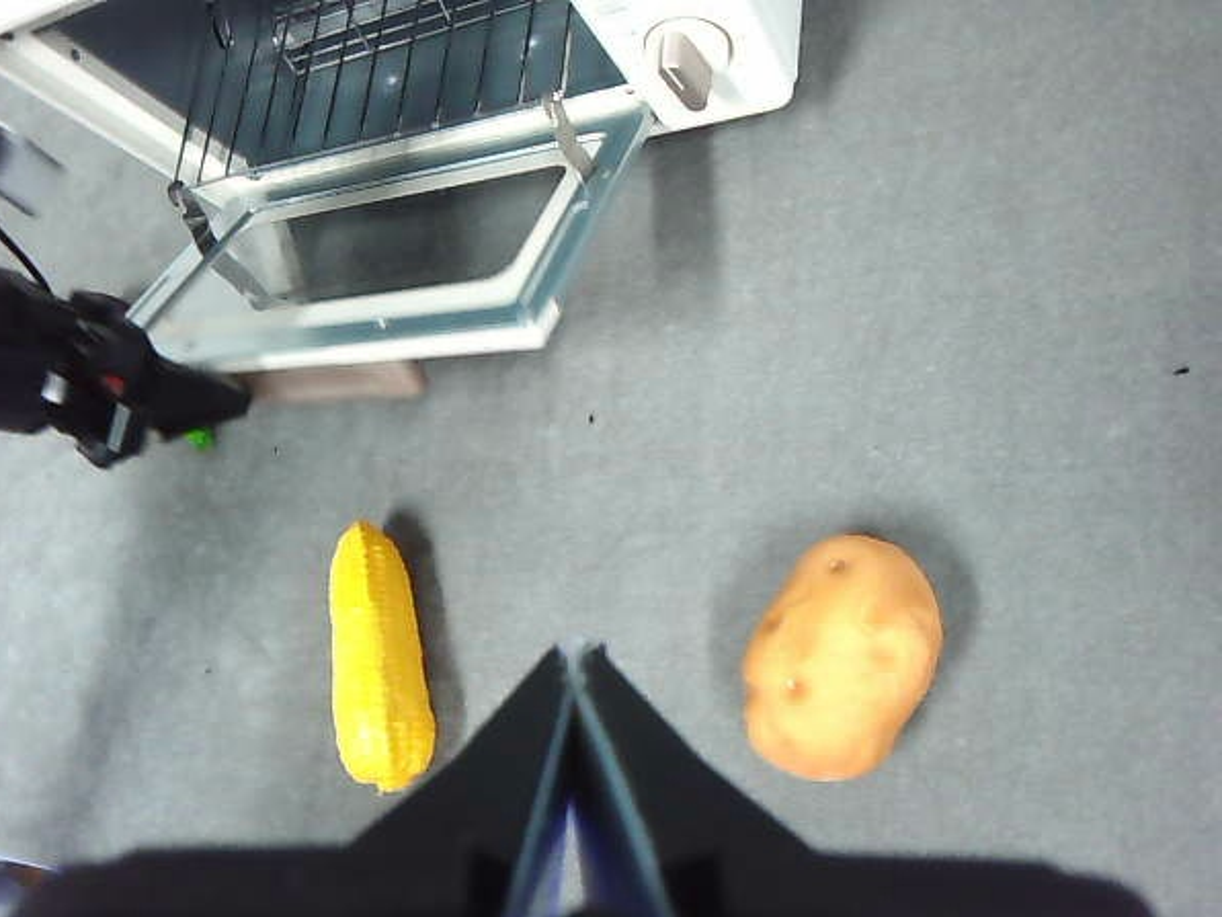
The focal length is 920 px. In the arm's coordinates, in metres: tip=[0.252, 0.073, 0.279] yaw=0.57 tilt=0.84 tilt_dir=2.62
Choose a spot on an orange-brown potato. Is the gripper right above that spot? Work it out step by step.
Orange-brown potato: pixel (841, 655)
Going straight down, the gripper lands at: (881, 771)
Error right in the picture ≈ -0.004 m
Error up in the picture ≈ 0.037 m
Picture right, in the arm's axes = (cos(yaw), sin(yaw)) = (cos(0.57), sin(0.57)) = (0.842, 0.540)
Picture up, in the arm's axes = (-sin(yaw), cos(yaw)) = (-0.540, 0.842)
Move = error right * picture right + error up * picture up = -0.004 * (0.842, 0.540) + 0.037 * (-0.540, 0.842) = (-0.023, 0.029) m
New position = tip + move = (0.252, 0.073) + (-0.023, 0.029) = (0.229, 0.102) m
Length of the move = sqrt((-0.023)^2 + 0.029^2) = 0.037 m
Lined up (within 0.02 m)? 0.037 >= 0.02, so no
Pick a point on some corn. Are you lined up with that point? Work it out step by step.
Corn: pixel (386, 727)
Going straight down, the gripper lands at: (881, 771)
Error right in the picture ≈ -0.219 m
Error up in the picture ≈ 0.022 m
Picture right, in the arm's axes = (cos(yaw), sin(yaw)) = (cos(0.57), sin(0.57)) = (0.842, 0.540)
Picture up, in the arm's axes = (-sin(yaw), cos(yaw)) = (-0.540, 0.842)
Move = error right * picture right + error up * picture up = -0.219 * (0.842, 0.540) + 0.022 * (-0.540, 0.842) = (-0.196, -0.100) m
New position = tip + move = (0.252, 0.073) + (-0.196, -0.100) = (0.056, -0.027) m
Length of the move = sqrt((-0.196)^2 + (-0.100)^2) = 0.220 m
Lined up (within 0.02 m)? 0.220 >= 0.02, so no
